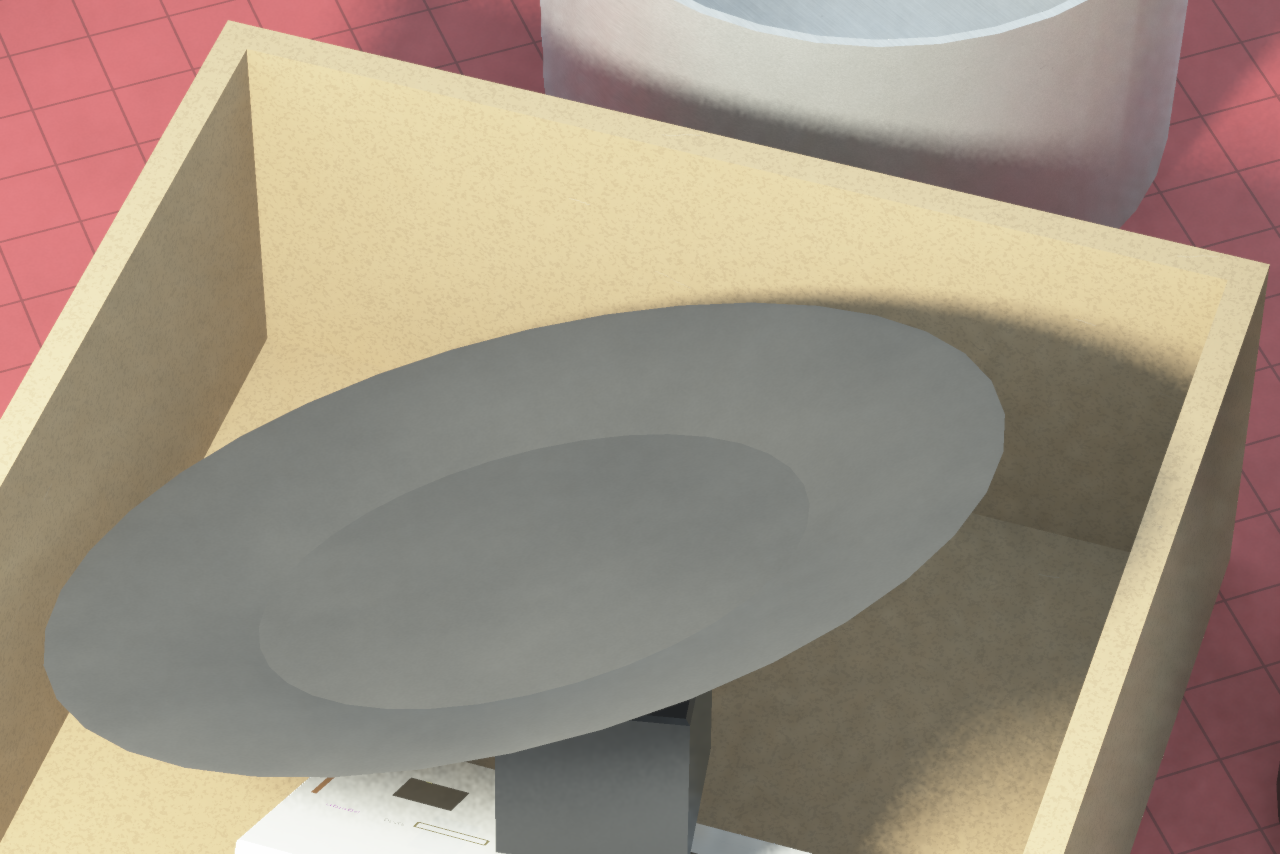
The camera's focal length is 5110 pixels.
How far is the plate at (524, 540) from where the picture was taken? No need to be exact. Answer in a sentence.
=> The z-distance from the camera to the plate at (524, 540) is 131 cm.
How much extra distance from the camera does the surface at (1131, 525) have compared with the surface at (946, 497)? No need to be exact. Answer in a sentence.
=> Subtracting the depth of the surface at (946, 497) from that of the surface at (1131, 525) gives 20 cm.
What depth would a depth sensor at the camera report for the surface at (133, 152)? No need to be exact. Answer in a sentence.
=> Relative to the camera, the surface at (133, 152) sits at a depth of 157 cm.
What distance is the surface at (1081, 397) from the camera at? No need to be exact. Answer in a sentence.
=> The photo places the surface at (1081, 397) at a depth of 142 cm.
